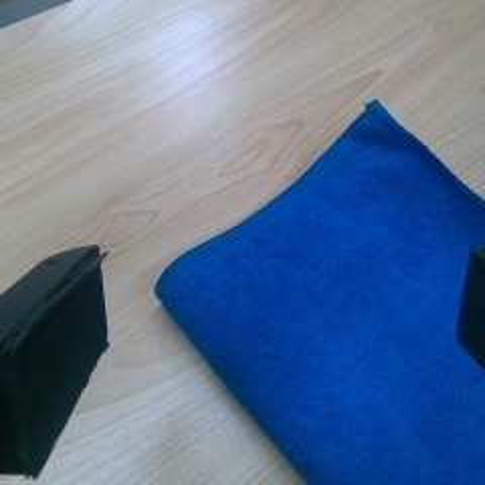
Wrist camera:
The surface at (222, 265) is 0.8 in above the table.
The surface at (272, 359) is 0.6 in above the table.
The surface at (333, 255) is 0.0 in above the table.
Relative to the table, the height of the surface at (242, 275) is 0.7 in.
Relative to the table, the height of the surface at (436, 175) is 0.6 in.
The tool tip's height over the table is 2.9 in.
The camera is 6.8 in above the table.
